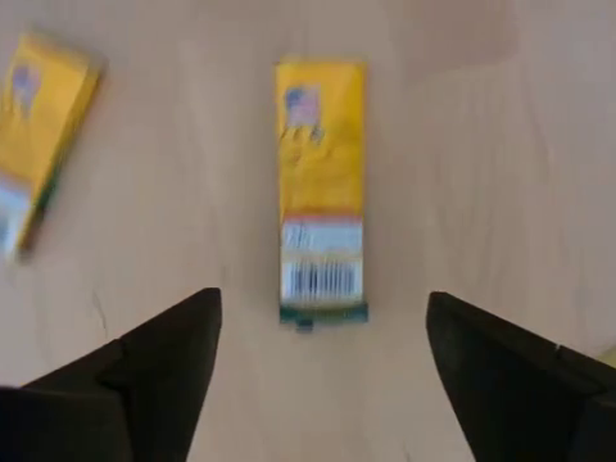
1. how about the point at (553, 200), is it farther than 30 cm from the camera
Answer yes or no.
no
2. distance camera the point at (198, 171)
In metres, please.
0.187 m
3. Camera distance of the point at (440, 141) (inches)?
7.0 in
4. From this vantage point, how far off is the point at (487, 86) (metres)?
0.176 m
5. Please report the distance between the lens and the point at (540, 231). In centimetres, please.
17.5 cm
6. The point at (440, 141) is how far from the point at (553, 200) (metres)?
0.051 m
